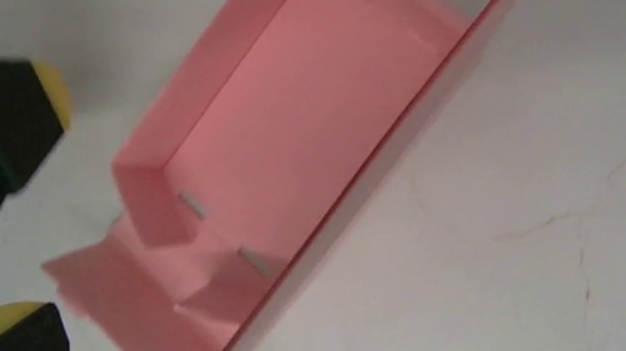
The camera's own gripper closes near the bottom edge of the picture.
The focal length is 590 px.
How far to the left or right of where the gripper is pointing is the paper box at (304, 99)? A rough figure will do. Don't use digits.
two centimetres left

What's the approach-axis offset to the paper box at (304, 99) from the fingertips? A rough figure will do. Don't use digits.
twenty centimetres

